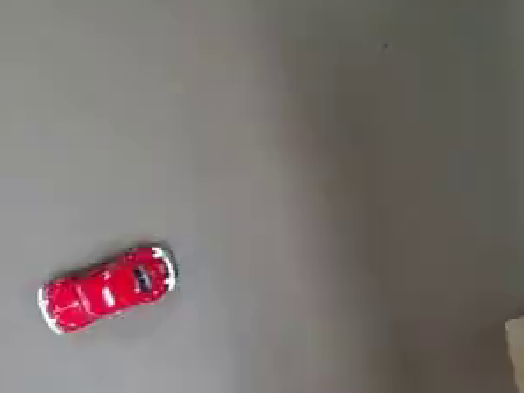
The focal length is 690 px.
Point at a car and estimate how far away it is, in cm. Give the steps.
Pixel: (138, 277)
Opposite edges: (43, 314), (173, 263)
Apparent size = √((173 − 43)² + (314 − 263)²) = 140 px
Physical size ≈ 12.0 cm
Distance = focal length × physical size ÷ apparent size = 690 × 12.0 ÷ 140 = 59.1 cm
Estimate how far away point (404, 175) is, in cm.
59.7
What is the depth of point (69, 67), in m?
0.568
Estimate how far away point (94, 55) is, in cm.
56.7
